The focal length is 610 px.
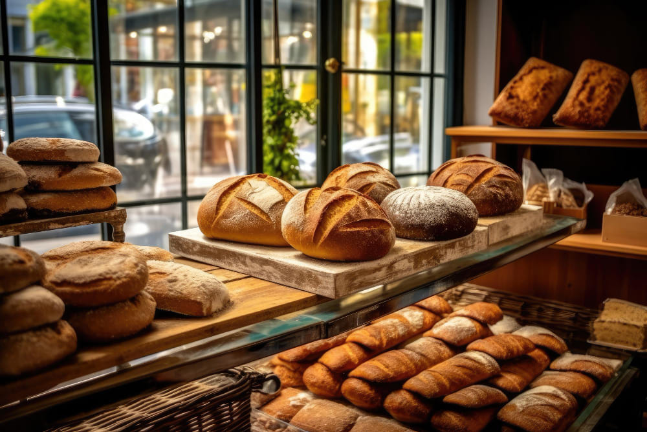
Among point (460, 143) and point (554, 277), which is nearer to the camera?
point (554, 277)

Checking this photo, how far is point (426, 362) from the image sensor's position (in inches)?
66.9

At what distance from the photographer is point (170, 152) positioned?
261cm

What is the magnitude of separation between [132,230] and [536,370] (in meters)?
1.62

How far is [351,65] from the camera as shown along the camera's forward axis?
3.15 m

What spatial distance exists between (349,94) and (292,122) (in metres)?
0.41

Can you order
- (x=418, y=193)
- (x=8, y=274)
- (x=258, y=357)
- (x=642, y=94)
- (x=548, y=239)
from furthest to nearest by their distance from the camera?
(x=642, y=94) → (x=548, y=239) → (x=418, y=193) → (x=258, y=357) → (x=8, y=274)

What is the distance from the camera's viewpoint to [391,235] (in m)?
1.28

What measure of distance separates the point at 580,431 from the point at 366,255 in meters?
0.81

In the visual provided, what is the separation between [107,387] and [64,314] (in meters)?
0.16

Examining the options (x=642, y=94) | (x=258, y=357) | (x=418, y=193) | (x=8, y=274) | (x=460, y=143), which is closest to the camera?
(x=8, y=274)

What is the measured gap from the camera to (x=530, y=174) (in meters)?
2.73

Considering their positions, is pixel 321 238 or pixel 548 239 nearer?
pixel 321 238

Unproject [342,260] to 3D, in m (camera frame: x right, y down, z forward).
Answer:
(0.04, 0.09, 1.24)

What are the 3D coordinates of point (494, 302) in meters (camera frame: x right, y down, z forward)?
(0.63, 0.32, 2.24)

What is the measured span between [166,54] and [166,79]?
0.34 feet

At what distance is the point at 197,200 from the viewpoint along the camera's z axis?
2.66m

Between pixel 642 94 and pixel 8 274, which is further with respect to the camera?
pixel 642 94

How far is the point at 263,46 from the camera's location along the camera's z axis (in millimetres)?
2793

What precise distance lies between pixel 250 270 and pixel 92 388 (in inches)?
21.6

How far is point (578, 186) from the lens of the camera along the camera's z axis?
108 inches

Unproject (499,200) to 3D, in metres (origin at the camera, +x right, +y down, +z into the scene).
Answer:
(0.50, -0.04, 1.75)

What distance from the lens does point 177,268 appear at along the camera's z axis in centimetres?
111
